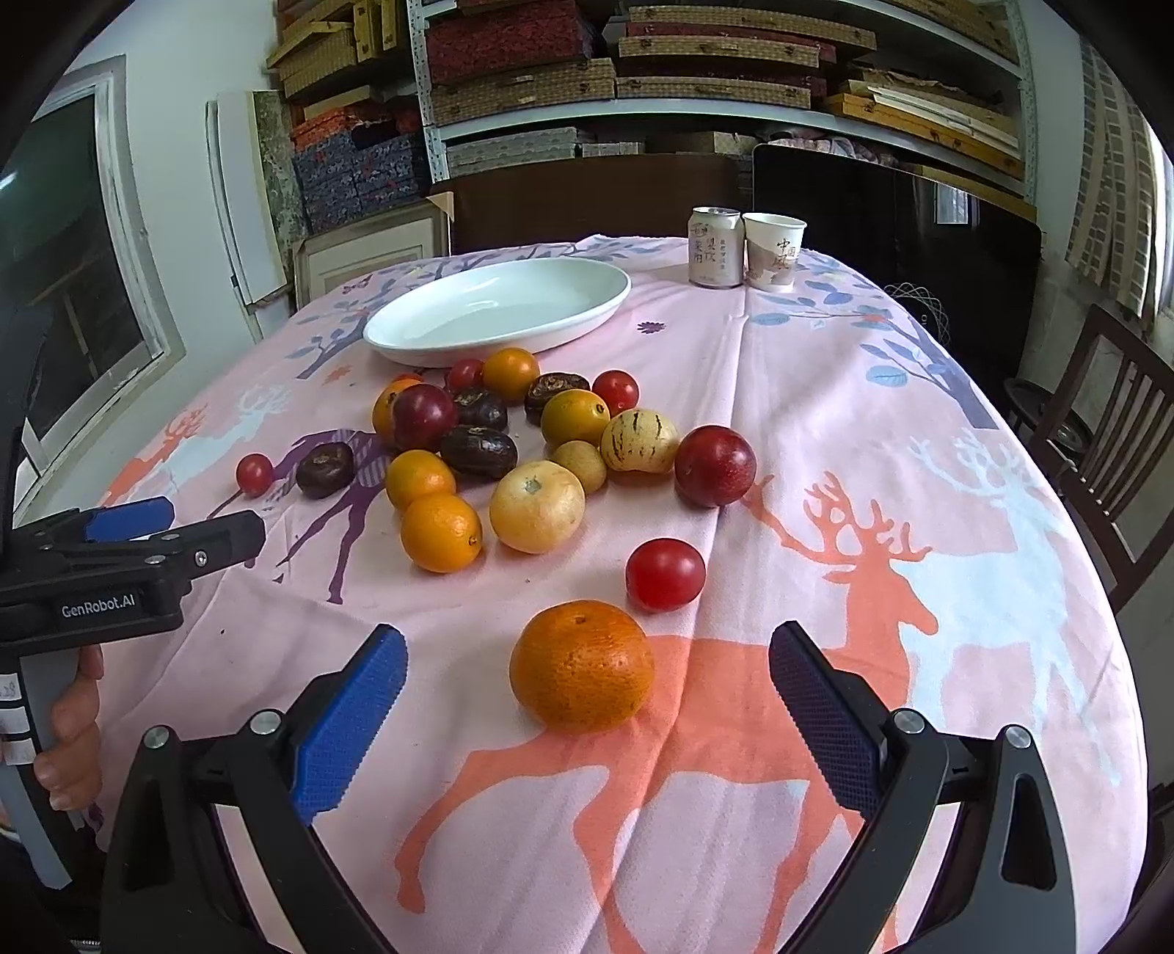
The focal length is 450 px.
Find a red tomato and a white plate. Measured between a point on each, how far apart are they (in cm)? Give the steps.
Red tomato: pixel (666, 571), depth ≈ 16.7 cm
White plate: pixel (536, 306), depth ≈ 43.4 cm
Difference in the image plane ≈ 24.1 cm
Depth difference = 43.4 - 16.7 = 26.7 cm
Distance = sqrt(difference in the image plane^2 + depth difference^2) = sqrt(24.1^2 + 26.7^2) = 36.0 cm
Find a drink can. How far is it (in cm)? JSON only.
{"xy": [715, 230], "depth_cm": 40.8}
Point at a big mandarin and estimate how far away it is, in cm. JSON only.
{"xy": [580, 664], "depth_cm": 12.3}
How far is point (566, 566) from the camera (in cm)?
19.8
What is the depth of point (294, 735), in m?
0.06
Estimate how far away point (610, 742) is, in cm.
13.8
